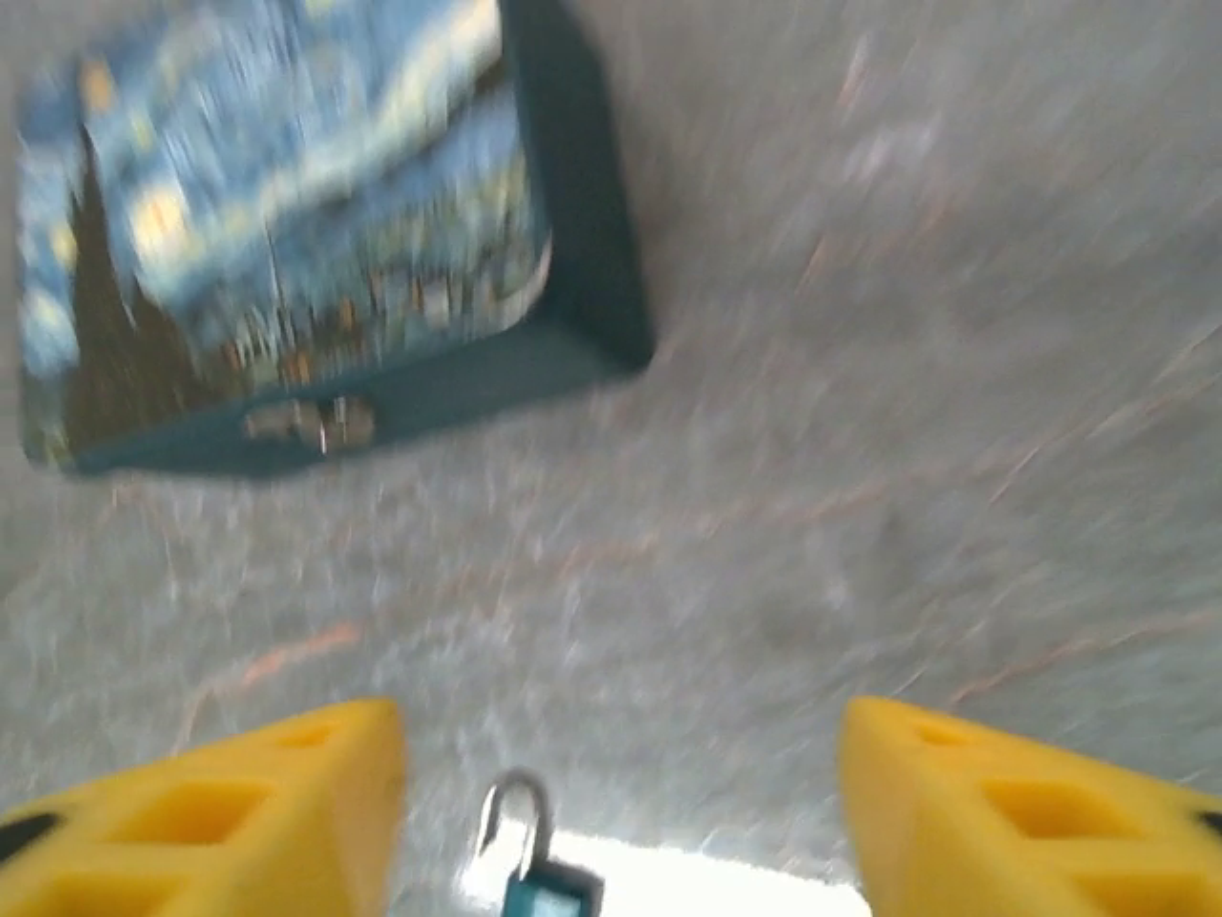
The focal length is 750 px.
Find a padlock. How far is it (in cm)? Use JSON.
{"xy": [545, 887], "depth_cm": 21.3}
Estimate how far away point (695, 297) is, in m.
0.221
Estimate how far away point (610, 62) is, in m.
0.242
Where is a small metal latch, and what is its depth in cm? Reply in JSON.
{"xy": [340, 425], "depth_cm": 20.4}
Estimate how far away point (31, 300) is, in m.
0.219
